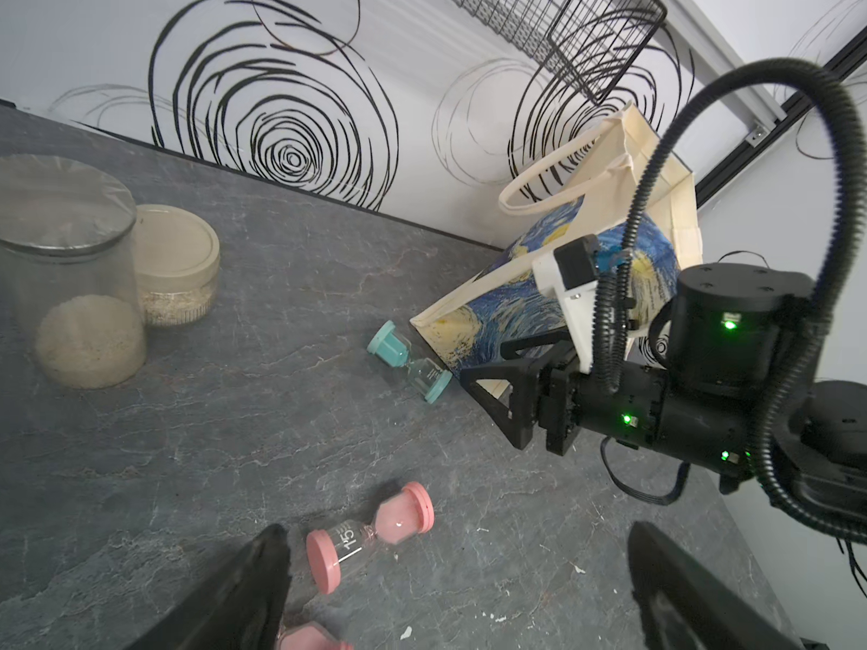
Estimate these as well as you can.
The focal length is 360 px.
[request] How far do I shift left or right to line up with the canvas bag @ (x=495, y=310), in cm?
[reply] 4.8 to the right
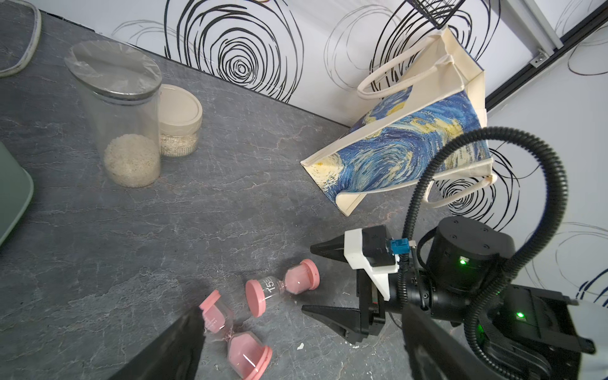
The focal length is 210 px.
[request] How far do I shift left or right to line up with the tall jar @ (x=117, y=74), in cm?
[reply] 17.2 to the left
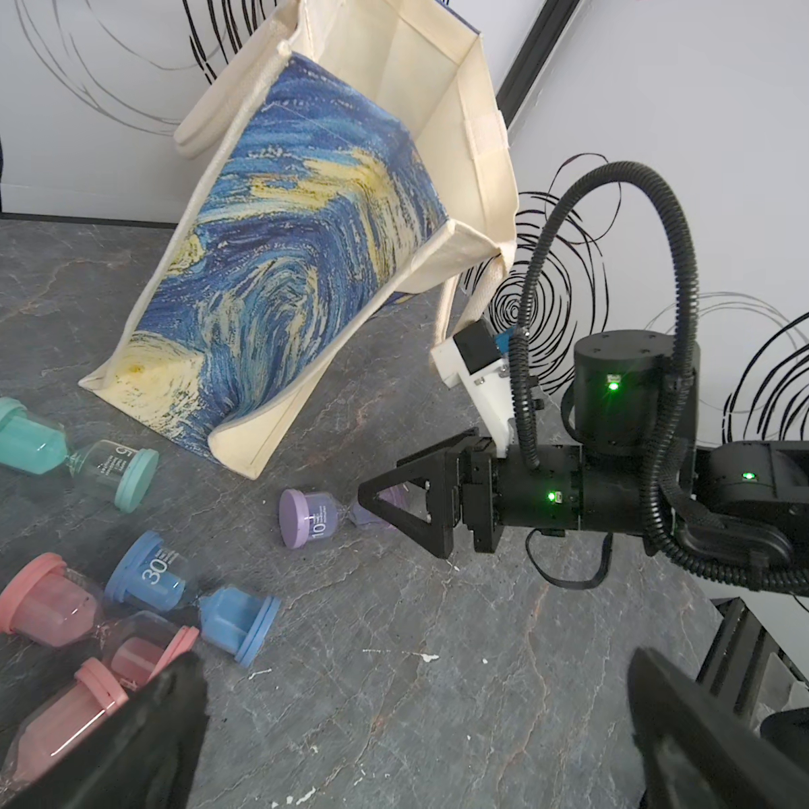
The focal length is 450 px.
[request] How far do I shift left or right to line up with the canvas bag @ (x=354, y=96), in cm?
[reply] 3.0 to the left
